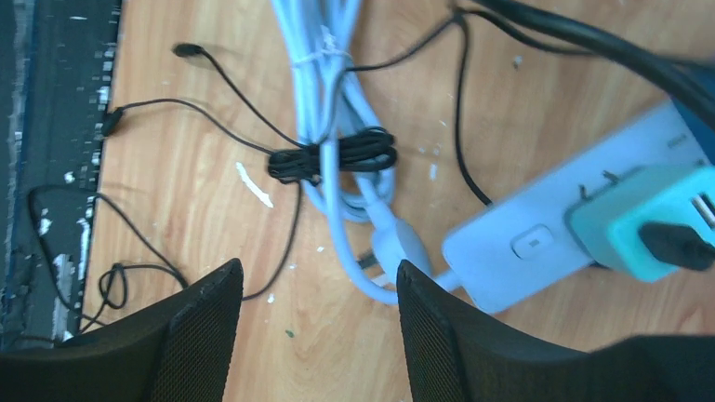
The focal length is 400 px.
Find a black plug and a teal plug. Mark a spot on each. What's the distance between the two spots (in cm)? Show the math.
Black plug: at (676, 246), depth: about 12.1 cm
Teal plug: at (668, 194), depth: about 13.2 cm
Difference in the image plane: about 1.7 cm
Depth difference = 13.2 - 12.1 = 1.1 cm
Distance = sqrt(difference in the image plane^2 + depth difference^2) = sqrt(1.7^2 + 1.1^2) = 2.0 cm
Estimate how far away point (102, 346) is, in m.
0.07
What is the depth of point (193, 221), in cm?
25.9
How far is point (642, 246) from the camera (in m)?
0.13
